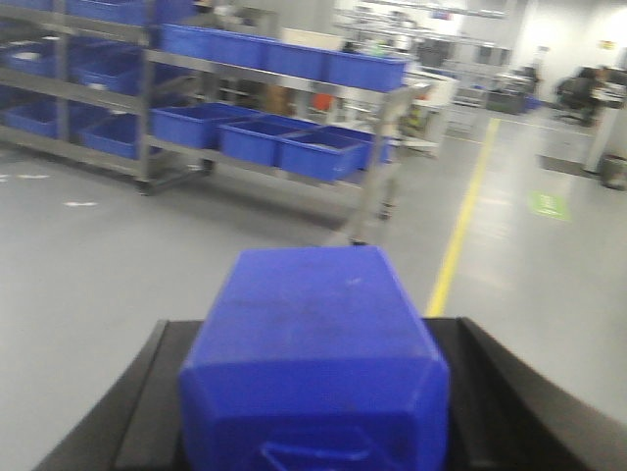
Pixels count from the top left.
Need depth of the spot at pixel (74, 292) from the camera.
1.88 m
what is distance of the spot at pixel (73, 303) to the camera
1.81 m
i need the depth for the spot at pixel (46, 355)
1.53 m
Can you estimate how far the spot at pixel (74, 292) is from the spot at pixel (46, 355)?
0.39 m
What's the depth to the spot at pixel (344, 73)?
2.32 m
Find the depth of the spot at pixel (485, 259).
2.71 m
